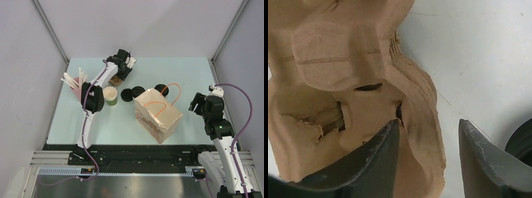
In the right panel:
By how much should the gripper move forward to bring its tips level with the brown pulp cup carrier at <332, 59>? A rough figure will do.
2 centimetres
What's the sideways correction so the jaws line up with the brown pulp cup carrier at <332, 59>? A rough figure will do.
5 centimetres to the left
